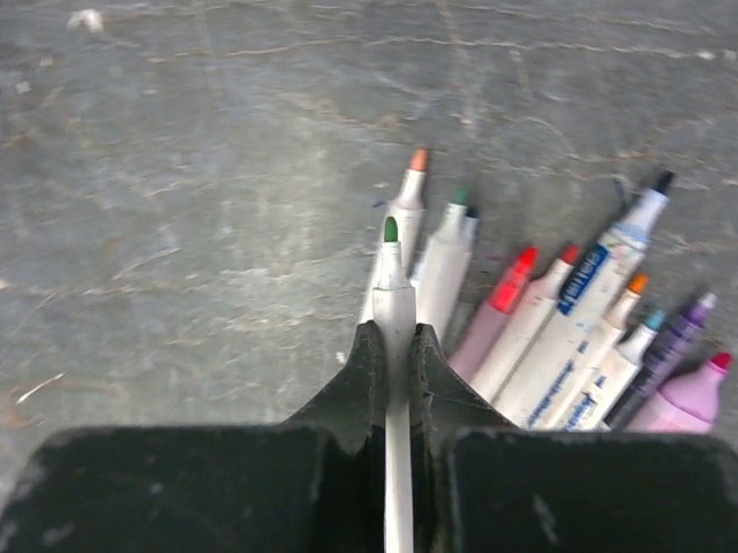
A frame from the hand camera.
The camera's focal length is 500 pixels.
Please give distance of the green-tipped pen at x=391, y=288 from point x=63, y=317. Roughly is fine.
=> 0.18 m
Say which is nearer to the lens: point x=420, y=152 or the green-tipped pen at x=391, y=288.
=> The green-tipped pen at x=391, y=288
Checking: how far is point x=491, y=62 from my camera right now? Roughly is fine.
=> 0.16 m
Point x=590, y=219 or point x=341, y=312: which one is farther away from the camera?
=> Point x=341, y=312
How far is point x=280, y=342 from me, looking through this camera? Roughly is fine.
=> 0.22 m
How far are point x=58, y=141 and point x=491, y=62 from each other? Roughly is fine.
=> 0.17 m
